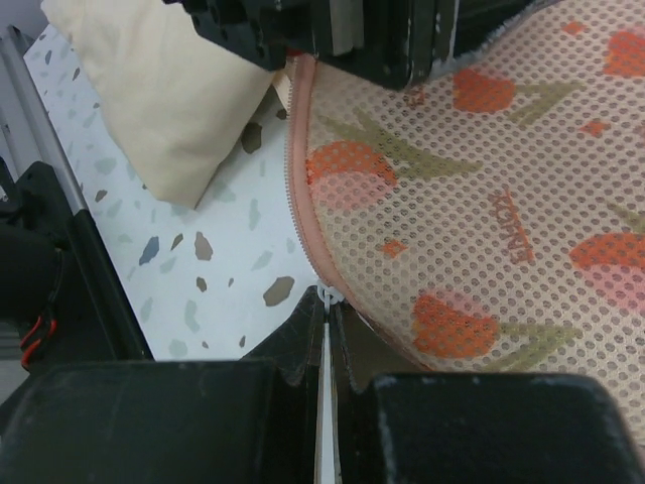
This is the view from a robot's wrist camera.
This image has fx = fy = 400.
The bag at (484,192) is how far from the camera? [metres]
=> Approximately 0.129 metres.
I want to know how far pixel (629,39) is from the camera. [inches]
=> The camera is 5.2 inches from pixel (629,39).
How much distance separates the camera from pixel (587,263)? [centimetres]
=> Around 12.0 centimetres.
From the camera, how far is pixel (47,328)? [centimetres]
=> Around 25.8 centimetres.
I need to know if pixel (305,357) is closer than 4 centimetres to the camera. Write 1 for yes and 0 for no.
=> 0
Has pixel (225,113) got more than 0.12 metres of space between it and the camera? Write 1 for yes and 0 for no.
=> 1
